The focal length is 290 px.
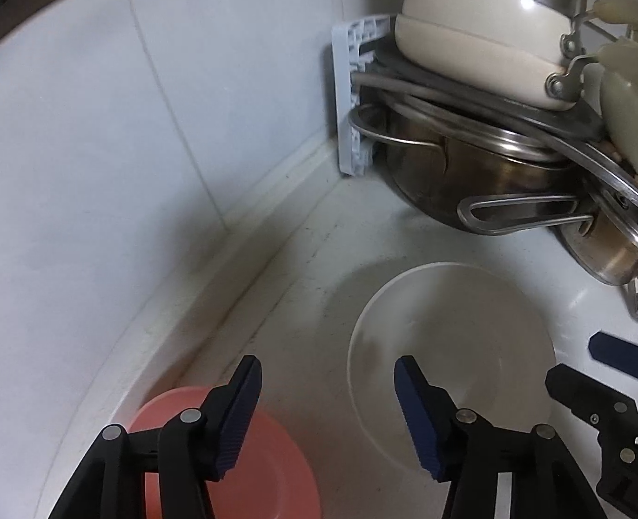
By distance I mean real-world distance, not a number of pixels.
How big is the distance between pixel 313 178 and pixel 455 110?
0.139m

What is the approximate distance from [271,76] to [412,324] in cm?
20.1

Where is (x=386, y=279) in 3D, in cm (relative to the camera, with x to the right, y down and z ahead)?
(5.4, 1.6, 22.5)

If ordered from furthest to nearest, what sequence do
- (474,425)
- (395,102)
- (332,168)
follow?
(332,168), (395,102), (474,425)

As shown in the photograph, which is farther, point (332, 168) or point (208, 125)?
point (332, 168)

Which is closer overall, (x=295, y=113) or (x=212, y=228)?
(x=212, y=228)

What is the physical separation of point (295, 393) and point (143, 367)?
10.9 centimetres

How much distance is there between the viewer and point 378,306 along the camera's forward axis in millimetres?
159

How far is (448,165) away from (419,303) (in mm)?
110

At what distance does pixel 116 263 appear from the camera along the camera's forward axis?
0.433ft

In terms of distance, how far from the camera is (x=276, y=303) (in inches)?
8.77

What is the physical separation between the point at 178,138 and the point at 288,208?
0.120 meters

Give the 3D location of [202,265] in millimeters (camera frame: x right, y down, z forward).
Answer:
(-83, 3, 192)

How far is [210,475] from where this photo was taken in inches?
2.23

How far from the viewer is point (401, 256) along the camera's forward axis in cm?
23.6

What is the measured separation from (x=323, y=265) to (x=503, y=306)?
14.4 cm

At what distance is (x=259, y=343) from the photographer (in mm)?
204

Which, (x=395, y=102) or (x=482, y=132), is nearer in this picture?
(x=482, y=132)

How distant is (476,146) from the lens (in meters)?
0.170

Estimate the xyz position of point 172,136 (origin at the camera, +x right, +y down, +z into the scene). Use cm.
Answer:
(-8.1, -7.0, 13.4)

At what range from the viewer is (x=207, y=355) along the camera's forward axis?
0.202 meters

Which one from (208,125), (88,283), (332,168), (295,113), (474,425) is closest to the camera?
(474,425)

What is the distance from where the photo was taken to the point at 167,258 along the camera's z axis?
0.548 ft
